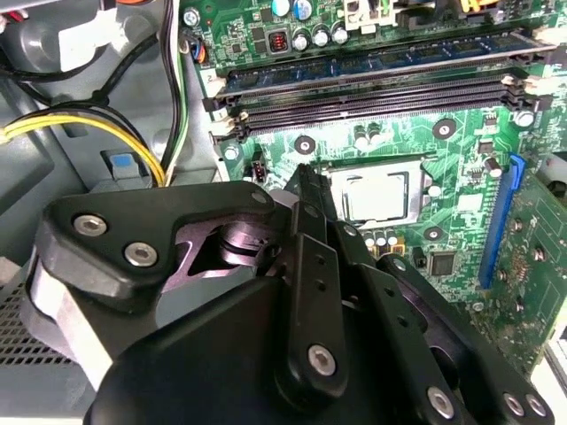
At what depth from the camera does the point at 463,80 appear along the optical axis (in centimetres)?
16.6

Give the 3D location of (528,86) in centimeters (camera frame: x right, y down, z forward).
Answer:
(11.0, -5.6, 15.5)

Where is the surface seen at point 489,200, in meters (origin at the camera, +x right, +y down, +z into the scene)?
(0.126, -0.006, 0.212)

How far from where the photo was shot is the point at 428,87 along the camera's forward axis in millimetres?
170

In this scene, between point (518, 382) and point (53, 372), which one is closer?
point (518, 382)

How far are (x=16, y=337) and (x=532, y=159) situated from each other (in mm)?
261

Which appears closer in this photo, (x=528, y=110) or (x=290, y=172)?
(x=528, y=110)

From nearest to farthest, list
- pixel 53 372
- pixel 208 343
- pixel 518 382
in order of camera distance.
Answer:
pixel 208 343, pixel 518 382, pixel 53 372

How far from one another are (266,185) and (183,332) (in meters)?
0.161

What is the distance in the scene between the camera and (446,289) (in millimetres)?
264

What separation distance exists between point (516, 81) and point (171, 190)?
0.159 metres

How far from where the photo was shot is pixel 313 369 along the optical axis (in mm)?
61

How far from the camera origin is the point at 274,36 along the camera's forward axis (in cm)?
16.0

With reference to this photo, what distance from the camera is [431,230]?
230mm

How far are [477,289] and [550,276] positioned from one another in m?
0.100

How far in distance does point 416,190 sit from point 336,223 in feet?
0.335

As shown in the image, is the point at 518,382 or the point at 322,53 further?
the point at 322,53

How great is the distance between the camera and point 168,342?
0.060 m

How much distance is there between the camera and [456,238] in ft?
0.762

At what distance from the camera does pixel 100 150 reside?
22.5cm

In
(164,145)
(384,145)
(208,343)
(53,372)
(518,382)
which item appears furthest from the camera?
(164,145)

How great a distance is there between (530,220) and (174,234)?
0.182m

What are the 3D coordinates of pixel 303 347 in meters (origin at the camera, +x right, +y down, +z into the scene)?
(0.004, 0.025, 0.065)
